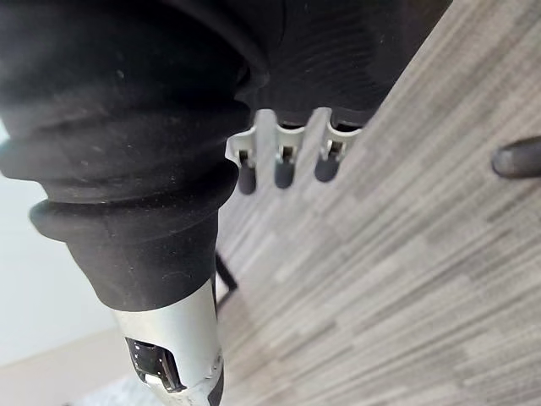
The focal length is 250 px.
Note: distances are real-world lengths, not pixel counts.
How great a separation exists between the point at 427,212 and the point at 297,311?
45.3 centimetres

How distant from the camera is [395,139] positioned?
546 millimetres

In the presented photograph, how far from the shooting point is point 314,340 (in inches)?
28.95

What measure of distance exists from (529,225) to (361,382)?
50.7 centimetres

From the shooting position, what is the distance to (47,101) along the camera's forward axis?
0.040 m

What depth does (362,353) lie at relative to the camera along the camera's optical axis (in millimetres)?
635

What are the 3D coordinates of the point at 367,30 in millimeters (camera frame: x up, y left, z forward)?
(47, -27, 65)

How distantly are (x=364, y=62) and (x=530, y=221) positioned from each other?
536mm

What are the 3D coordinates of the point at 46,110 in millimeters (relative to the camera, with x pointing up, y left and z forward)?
(17, 35, 40)

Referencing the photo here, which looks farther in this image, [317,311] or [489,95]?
[317,311]

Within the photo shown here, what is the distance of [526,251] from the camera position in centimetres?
41.8

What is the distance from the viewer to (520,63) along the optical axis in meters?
0.401

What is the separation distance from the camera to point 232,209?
933 mm

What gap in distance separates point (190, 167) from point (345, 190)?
2.045ft

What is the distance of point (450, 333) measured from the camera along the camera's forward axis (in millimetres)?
501

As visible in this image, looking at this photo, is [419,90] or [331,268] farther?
[331,268]

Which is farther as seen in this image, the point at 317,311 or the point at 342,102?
the point at 317,311

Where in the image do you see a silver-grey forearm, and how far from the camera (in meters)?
(174,337), 0.070 meters
